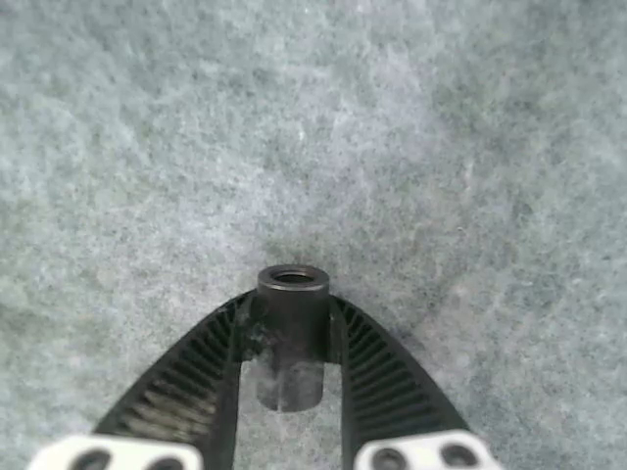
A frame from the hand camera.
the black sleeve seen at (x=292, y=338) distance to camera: 4.3 inches.
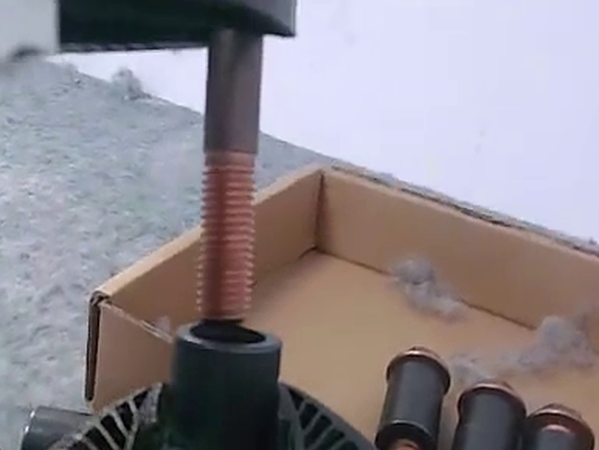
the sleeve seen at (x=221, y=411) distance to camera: 4.4 inches.
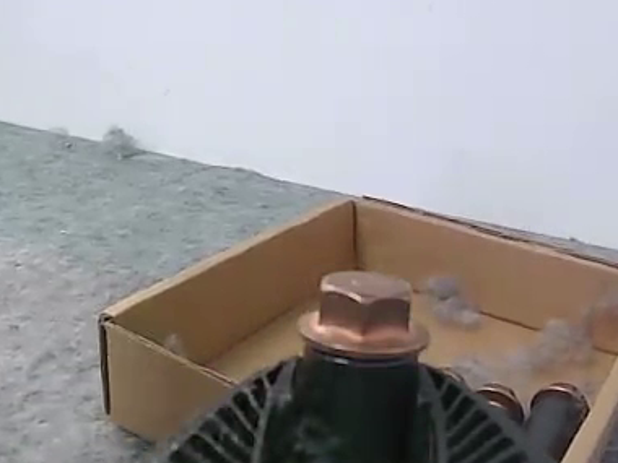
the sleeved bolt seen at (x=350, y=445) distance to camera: 4.4 inches.
